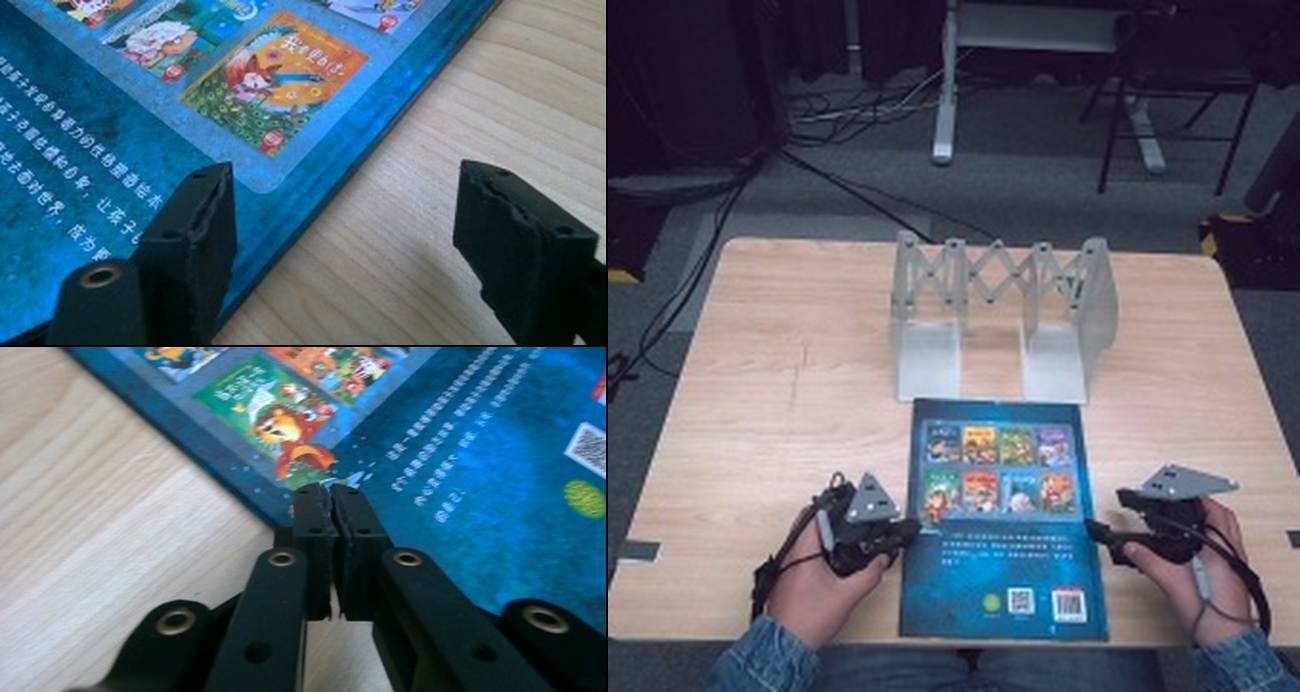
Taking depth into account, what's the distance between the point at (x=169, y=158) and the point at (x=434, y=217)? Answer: approx 0.082 m
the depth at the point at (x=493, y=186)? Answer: Close to 0.079 m.
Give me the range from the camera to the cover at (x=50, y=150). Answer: Roughly 0.132 m from the viewpoint.
